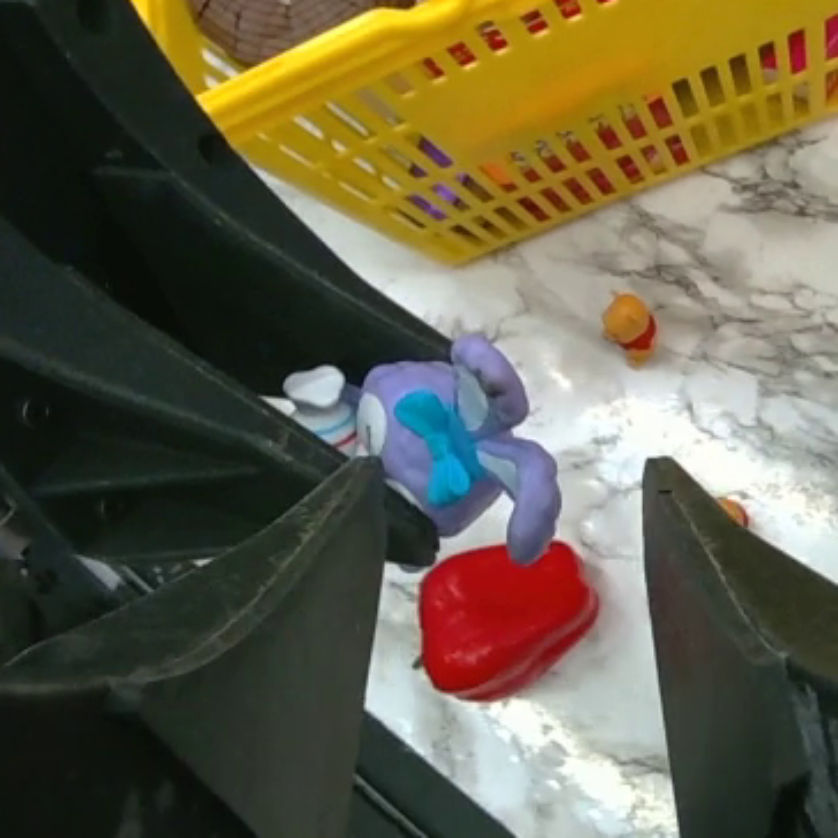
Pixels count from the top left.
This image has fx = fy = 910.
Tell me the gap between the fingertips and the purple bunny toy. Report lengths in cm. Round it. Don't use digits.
Two centimetres
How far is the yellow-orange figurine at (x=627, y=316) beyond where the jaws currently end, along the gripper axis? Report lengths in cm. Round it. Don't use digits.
Twenty-five centimetres
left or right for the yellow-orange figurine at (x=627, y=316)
Right
